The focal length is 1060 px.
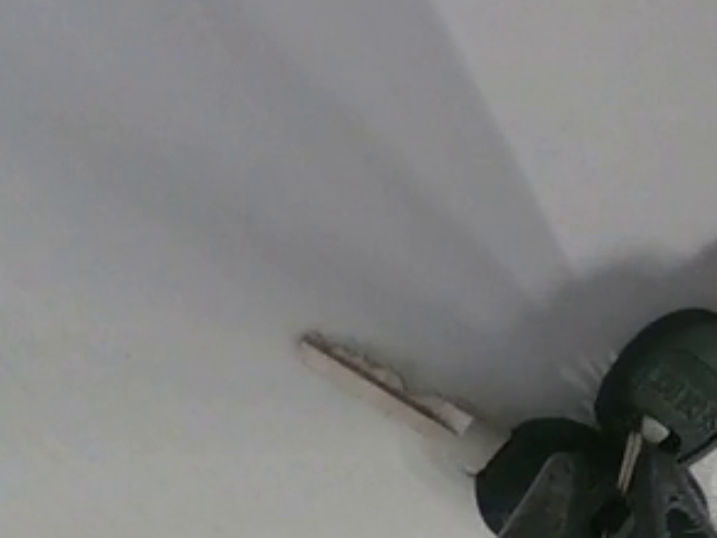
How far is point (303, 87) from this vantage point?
5.35 inches

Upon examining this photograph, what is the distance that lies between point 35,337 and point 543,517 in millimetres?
73

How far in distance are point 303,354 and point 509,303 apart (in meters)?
0.029

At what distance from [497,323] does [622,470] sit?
28mm

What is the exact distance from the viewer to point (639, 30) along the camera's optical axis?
0.433 ft

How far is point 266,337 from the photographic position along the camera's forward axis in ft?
0.492

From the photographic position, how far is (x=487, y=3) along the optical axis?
13.1 cm

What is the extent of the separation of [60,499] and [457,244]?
0.219 ft

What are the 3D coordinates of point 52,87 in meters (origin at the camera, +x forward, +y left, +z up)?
(0.137, 0.034, 0.021)

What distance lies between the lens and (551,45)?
133 millimetres

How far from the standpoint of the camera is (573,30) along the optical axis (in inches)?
5.20

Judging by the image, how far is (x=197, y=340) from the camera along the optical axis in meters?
0.150

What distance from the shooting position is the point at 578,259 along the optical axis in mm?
145

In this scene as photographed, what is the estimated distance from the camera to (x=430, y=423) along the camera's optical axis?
154mm

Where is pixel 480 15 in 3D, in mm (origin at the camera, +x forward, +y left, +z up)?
(132, -15, 31)

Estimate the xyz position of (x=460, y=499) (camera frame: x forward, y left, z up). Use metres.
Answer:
(0.161, -0.016, -0.035)

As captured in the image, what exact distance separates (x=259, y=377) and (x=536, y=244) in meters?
0.042

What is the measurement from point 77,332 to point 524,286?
0.058 m
